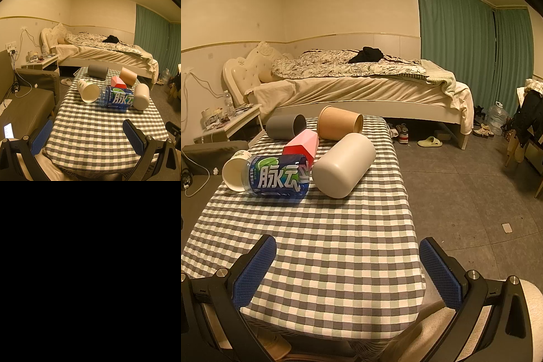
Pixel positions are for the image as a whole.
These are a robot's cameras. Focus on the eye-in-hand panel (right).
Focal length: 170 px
Tell me: the brown paper cup near column 340, row 122 or the beige cup near column 344, row 166, which is nearer the camera?
=> the beige cup
Tell me: the spot at pixel column 363, row 134 or the pink faceted cup near column 303, row 145, which is nearer the camera?
=> the pink faceted cup near column 303, row 145
Tell me: the spot at pixel column 465, row 251 or the grey cup near column 286, row 127, which is nearer the camera?
=> the grey cup near column 286, row 127
Tell me: the spot at pixel column 399, row 223 or the spot at pixel column 306, row 274, which is nearer the camera?
=> the spot at pixel column 306, row 274
Tell me: the spot at pixel column 210, row 212 or the spot at pixel column 342, row 83, which is nearer the camera?
=> the spot at pixel column 210, row 212
Range to the spot at pixel column 261, row 53? A rough figure will do. Write numbers in words.
=> fifty inches
Give an estimate of the distance between the pink faceted cup near column 303, row 145 and the spot at pixel column 261, row 53. A rough figure will do. Write numbers in words.
=> seventy-eight inches
what's the real distance the grey cup near column 286, row 127 to the beige cup near column 344, row 166
A rough figure will do. Write numbers in words.
=> ten inches
